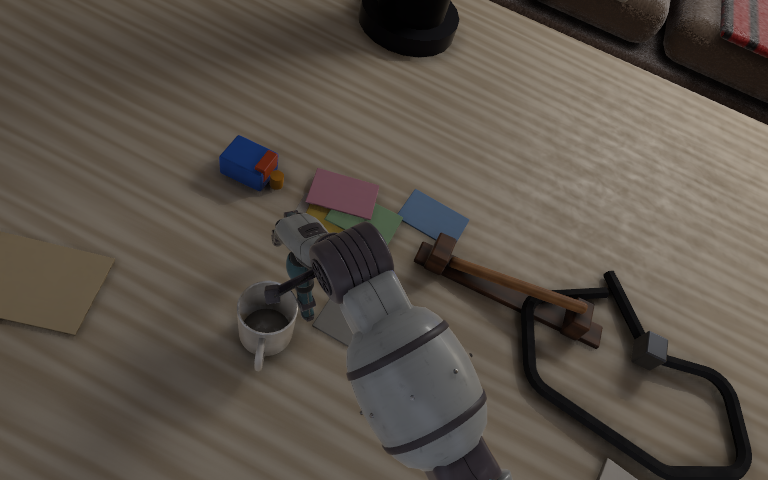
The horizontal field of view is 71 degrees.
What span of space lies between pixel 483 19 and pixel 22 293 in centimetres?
128.8

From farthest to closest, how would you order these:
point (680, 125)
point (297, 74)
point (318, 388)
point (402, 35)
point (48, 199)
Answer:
1. point (680, 125)
2. point (402, 35)
3. point (297, 74)
4. point (48, 199)
5. point (318, 388)

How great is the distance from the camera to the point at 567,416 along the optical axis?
3.003ft

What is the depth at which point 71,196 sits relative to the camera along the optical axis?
37.10 inches

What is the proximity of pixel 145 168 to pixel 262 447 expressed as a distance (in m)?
0.56

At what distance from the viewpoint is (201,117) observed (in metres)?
1.10

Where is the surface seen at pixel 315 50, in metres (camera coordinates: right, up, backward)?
(-0.164, 0.455, -1.287)

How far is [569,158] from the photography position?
1.27 m

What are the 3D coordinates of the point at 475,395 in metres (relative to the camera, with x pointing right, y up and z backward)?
(0.103, -0.175, -0.603)

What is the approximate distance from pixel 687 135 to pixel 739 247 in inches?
13.72

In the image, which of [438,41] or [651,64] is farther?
[651,64]

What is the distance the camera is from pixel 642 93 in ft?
4.85

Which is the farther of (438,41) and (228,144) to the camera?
(438,41)

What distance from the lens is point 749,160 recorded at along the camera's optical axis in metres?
1.42

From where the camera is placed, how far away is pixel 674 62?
8.158 ft

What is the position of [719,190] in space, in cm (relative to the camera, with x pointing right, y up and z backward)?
(82.7, 12.2, -132.3)

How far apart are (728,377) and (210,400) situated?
948 millimetres

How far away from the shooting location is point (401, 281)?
38.99 inches

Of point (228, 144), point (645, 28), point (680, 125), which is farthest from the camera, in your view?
point (645, 28)

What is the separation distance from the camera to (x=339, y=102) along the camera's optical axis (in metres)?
1.21

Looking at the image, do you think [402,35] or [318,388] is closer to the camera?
[318,388]

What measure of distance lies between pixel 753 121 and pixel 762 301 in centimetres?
63.6

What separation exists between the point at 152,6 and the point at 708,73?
7.632 ft
